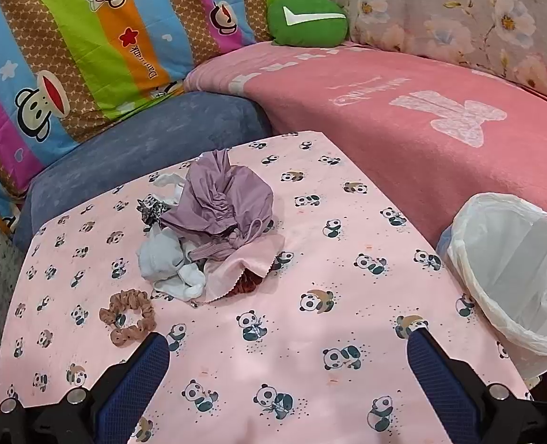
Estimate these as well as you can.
- I need to know which of point 408,392 and point 96,66 is farther from the camera.
[a] point 96,66
[b] point 408,392
- a
- I want to know how far point 84,275 is from the camera.
[a] 9.2 in
[b] 22.8 in
[c] 14.5 in
[d] 5.8 in
- c
- Next, the distance between point 96,66 and point 518,111.
[a] 47.6 in
[b] 28.0 in
[c] 9.7 in
[d] 16.5 in
- a
- Point 518,111 closer than point 215,268?
[a] No
[b] Yes
- a
- Is point 419,242 further back in the scene than point 351,372?
[a] No
[b] Yes
- b
- What's the length of the vector from point 419,242 to point 351,372?
[a] 3.6 in
[b] 28.0 in
[c] 14.2 in
[d] 7.2 in
- d
